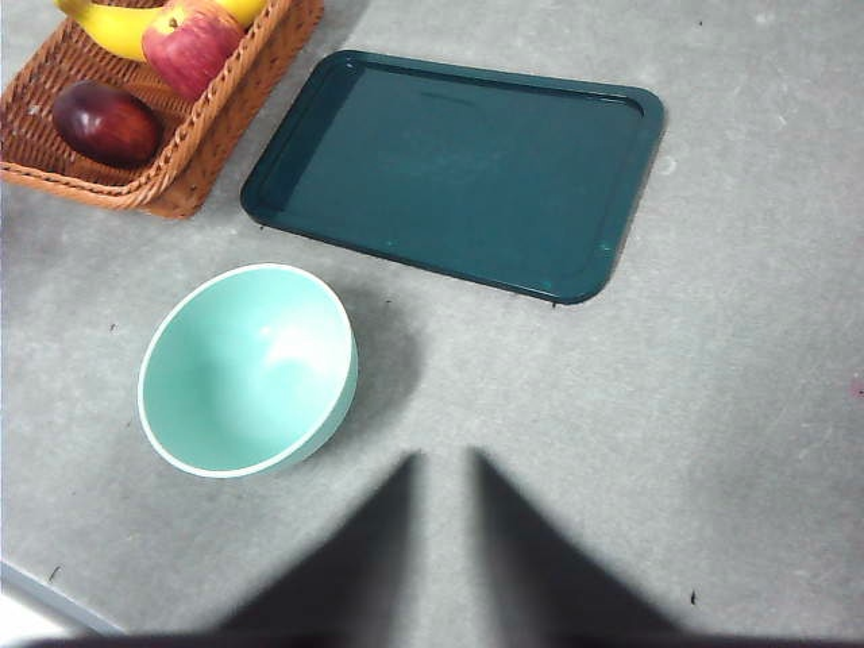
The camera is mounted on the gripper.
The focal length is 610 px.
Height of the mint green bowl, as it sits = 1.8 inches
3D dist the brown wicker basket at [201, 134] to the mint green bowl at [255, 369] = 6.3 inches
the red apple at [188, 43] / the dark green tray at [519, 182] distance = 9.9 inches
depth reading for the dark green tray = 15.7 inches
